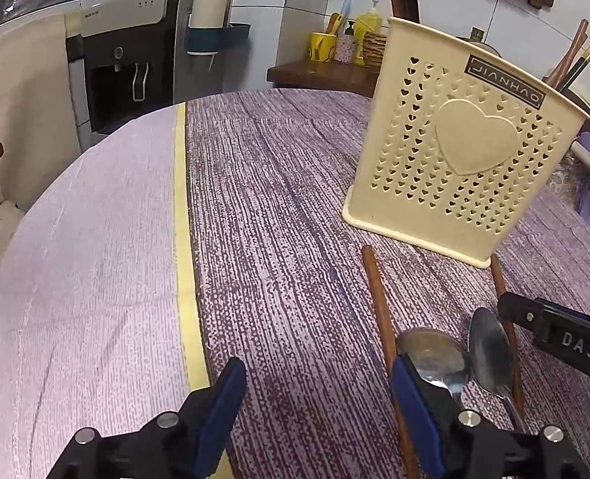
how far away is the spot at pixel (x=483, y=132) from the camera in this shot
A: 0.151 metres
B: 0.380 metres
C: 0.239 metres
Answer:
A
What's the distance from my viewpoint to the spot at pixel (x=268, y=244)?
A: 0.203 metres
B: 0.098 metres
Answer:
A
Camera distance of the spot at pixel (x=408, y=367)?
A: 0.090 metres
B: 0.049 metres
C: 0.014 metres
D: 0.027 metres
Answer:
A
